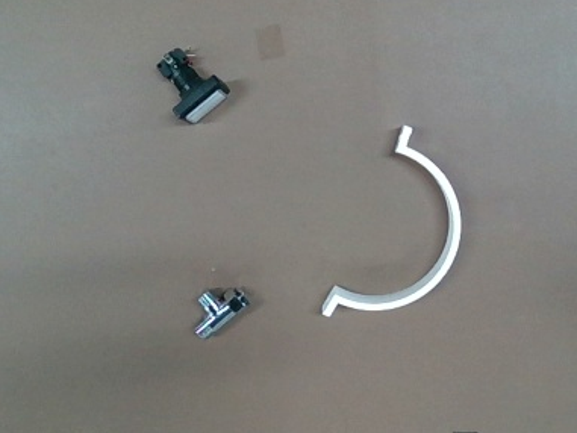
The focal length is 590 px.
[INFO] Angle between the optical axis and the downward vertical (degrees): 9
